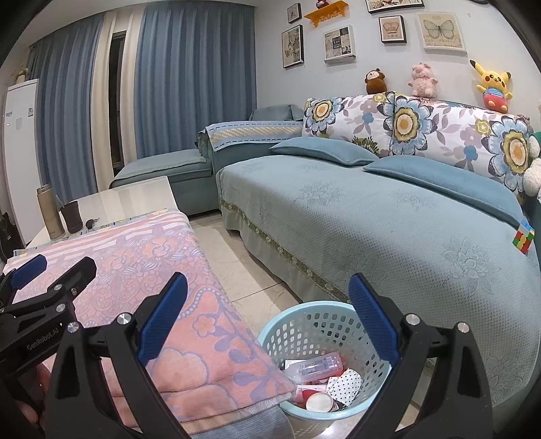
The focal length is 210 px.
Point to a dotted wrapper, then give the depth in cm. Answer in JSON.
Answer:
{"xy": [345, 385], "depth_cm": 31.4}

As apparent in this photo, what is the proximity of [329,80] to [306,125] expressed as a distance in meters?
0.540

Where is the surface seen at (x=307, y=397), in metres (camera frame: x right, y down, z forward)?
(0.073, 0.344, 0.290)

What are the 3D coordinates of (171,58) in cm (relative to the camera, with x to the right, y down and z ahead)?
(-111.4, -183.7, 161.9)

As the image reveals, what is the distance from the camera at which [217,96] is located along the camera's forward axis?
2.071m

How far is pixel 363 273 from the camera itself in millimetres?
426

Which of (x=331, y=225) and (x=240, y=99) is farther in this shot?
(x=240, y=99)

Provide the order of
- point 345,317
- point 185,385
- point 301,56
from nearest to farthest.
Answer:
1. point 185,385
2. point 345,317
3. point 301,56

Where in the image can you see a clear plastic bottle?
[316, 364]

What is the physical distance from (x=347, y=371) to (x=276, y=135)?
51.45 inches

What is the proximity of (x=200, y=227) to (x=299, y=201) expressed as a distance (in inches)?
37.00

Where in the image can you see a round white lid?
(320,402)

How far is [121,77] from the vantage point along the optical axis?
56.10 inches

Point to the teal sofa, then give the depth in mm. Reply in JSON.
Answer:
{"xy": [372, 230], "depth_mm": 405}

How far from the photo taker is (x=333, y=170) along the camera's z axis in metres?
0.776

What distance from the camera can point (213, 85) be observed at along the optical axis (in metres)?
2.002

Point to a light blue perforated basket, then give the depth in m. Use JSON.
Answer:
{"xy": [304, 317], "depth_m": 0.427}

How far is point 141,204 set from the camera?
2.152 ft

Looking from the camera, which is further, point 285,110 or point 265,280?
point 285,110

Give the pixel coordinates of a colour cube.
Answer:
[523,240]

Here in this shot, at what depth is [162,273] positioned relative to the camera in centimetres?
30.5

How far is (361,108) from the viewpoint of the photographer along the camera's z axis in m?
0.907

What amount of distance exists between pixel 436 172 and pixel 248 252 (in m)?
0.926
